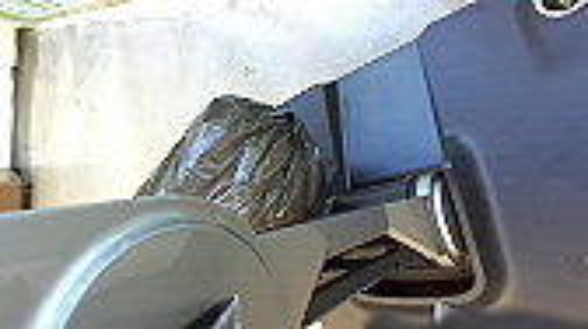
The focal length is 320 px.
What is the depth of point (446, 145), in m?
0.456
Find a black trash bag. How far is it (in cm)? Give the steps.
Pixel: (243, 162)
Edge pixels: (178, 142), (323, 185)
Apparent size = sqrt((323 - 178)^2 + (185 - 142)^2) = 151 px
Real size: about 19.5 cm
Depth = focal length * real size / apparent size = 320 * 19.5 / 151 = 41.3 cm
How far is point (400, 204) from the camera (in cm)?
36.3
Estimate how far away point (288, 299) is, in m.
0.196
